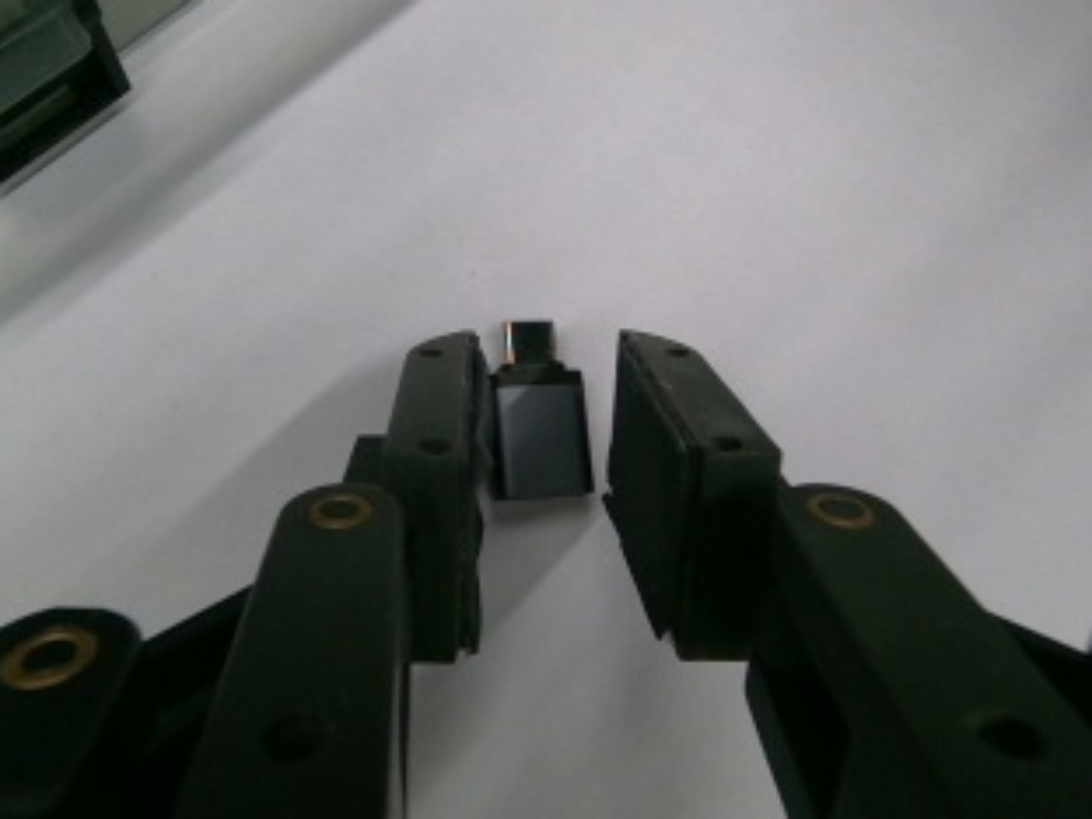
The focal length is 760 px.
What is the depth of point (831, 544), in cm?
6.5
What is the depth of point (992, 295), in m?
0.136
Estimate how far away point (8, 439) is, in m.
0.102
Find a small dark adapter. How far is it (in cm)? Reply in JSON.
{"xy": [540, 425], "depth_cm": 10.6}
